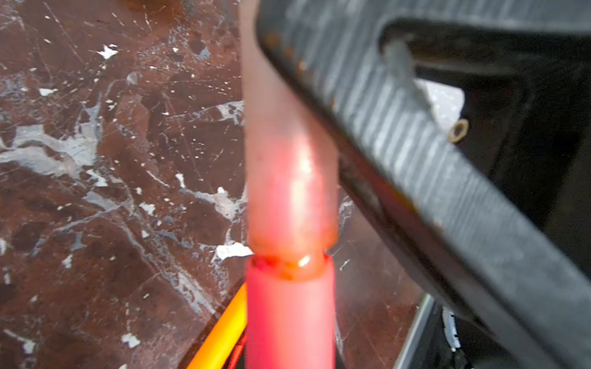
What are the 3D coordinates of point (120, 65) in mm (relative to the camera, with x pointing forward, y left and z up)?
(207, 125, 80)

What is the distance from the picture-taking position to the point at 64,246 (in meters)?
0.153

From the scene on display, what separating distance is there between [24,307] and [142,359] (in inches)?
2.32

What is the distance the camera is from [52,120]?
169mm

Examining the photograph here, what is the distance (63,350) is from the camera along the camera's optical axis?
14.0 cm

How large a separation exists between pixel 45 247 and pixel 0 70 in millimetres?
100

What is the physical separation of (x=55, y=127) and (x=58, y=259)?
2.84 inches

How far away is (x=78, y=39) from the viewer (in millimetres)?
195

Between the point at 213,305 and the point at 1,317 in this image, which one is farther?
the point at 213,305

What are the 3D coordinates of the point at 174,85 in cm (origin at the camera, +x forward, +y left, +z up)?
(22.8, 9.5, 7.3)

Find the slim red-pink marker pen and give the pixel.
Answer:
(288, 340)

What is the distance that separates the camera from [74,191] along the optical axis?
164 millimetres

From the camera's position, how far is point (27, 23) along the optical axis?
17.9 centimetres

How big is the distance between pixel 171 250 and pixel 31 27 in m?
0.159

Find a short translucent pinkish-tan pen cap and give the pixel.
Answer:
(288,190)

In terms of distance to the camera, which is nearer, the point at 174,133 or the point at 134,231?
the point at 134,231

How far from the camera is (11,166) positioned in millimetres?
151

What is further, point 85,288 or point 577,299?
point 85,288

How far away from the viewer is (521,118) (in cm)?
7.0
